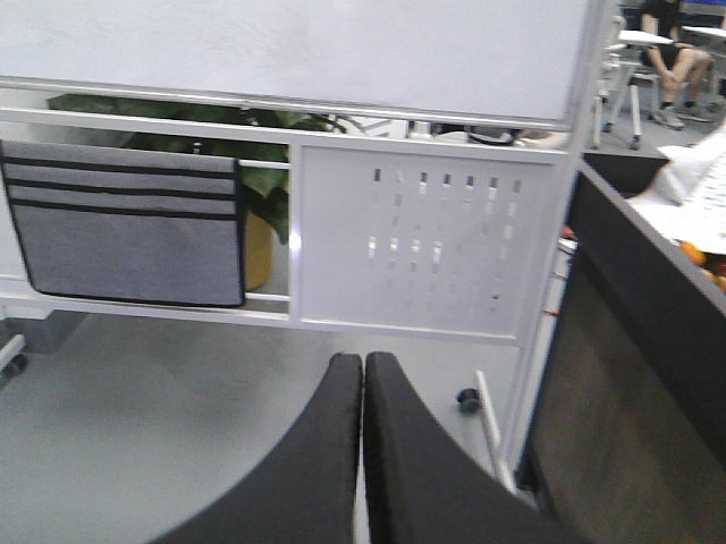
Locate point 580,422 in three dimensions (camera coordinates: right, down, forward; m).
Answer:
(0.364, 0.280, 0.931)

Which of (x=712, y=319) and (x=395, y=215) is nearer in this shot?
(x=712, y=319)

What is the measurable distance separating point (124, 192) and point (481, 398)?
0.929 m

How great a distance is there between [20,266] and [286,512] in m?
1.185

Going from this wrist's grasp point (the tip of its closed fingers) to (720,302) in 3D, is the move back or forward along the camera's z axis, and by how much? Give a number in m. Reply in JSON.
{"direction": "forward", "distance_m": 0.439}

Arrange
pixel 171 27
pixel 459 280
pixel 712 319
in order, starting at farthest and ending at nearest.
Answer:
pixel 459 280
pixel 171 27
pixel 712 319

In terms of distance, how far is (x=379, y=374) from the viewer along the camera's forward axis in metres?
0.104

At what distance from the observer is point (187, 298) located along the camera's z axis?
1.023m

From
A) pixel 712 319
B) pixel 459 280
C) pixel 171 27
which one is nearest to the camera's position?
pixel 712 319

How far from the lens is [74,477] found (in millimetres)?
1171

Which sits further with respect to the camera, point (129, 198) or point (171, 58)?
point (129, 198)

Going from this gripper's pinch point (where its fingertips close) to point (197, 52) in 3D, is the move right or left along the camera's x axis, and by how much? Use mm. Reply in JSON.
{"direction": "left", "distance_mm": 244}

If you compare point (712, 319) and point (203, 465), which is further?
point (203, 465)

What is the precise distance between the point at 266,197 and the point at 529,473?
3.017 feet

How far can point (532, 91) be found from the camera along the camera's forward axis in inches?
33.67

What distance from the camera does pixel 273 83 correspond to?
0.861m

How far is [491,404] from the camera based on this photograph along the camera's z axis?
4.752 feet

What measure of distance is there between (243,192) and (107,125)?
23.2 cm

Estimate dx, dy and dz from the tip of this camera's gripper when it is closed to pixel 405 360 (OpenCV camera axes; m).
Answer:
(0.128, 0.277, 1.473)

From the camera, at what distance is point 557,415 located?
1.023m

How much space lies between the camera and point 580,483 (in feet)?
3.020

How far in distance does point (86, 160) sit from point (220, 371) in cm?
74.6

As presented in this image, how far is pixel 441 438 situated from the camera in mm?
84

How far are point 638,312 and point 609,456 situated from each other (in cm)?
25.7

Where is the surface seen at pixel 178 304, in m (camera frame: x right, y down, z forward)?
(-0.335, 0.094, 1.035)

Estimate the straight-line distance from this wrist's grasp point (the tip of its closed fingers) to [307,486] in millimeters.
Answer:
51

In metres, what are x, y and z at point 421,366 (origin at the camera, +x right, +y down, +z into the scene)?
(0.171, 0.320, 1.576)
